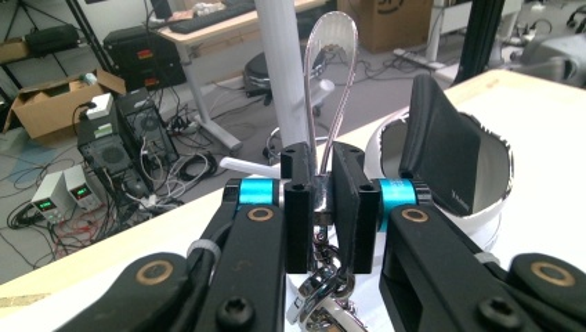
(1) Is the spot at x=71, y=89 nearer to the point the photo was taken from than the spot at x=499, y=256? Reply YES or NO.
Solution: NO
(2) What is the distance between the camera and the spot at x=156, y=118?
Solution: approximately 148 cm
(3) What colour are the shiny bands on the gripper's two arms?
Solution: The bands are bright turquoise blue.
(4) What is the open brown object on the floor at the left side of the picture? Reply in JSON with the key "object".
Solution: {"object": "cardboard box"}
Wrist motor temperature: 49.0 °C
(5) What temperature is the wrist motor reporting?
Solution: 49.0 °C
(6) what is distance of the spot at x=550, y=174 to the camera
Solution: approximately 36 cm
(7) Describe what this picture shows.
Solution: A black robot gripper holds a shiny metal item with a loop and chain above a table, with a cluttered room full of cables, boxes and equipment behind it.
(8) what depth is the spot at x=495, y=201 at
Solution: approximately 26 cm
